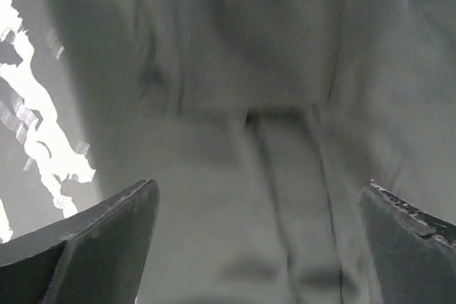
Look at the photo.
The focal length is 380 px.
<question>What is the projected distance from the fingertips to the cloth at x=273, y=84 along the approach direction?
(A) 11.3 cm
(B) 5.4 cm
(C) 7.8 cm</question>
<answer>(B) 5.4 cm</answer>
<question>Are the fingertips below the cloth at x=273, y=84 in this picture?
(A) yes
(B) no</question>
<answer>(A) yes</answer>
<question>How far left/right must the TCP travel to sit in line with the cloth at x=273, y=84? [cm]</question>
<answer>0.6 cm right.</answer>
